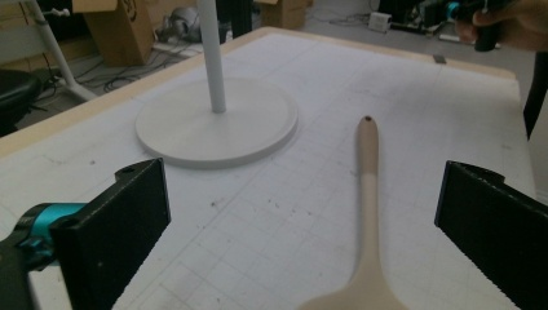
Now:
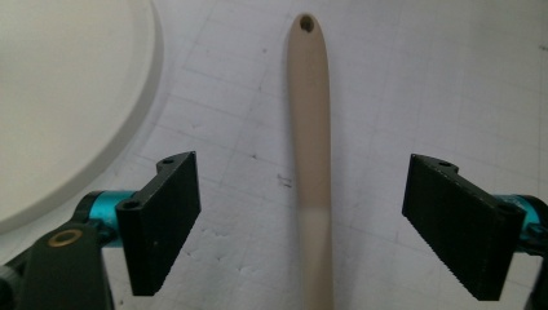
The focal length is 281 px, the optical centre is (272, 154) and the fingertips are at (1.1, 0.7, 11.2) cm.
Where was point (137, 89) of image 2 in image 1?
[286, 131]
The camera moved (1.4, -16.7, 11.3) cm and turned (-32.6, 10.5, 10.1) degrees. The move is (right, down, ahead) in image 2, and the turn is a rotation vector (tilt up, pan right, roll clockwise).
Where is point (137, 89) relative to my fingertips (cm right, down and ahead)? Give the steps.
In image 1: (286, 131)
Lens distortion: small
Corrected for the turn = (286, 131) rotated by (32.6, -10.5, -10.1) degrees = (207, -58)
Disparity in y = -58 - 89 = -147 px
Pixels from centre = -58 - 154 = -212 px
Depth = (focal length * move down - pixels from centre * move ahead) / disparity = (281 * (-16.7) - (-212) * 11.3) / (-147) = (-4692.7 - (-2395.6)) / (-147) = -2297.1 / (-147) = 15.6 cm
Right of the camera = (x - centre x) * depth / focal length = (137 - 272) * 15.6 / 281 = -7.5 cm
Down from the camera = (y - centre y) * depth / focal length = (89 - 154) * 15.6 / 281 = -3.6 cm
Offset = (right, down, depth) - fingertips = (-7.5, -3.6, 15.6) - (1.1, 0.7, 11.2) = (-8.6, -4.3, 4.4) cm
Between the fingers? no
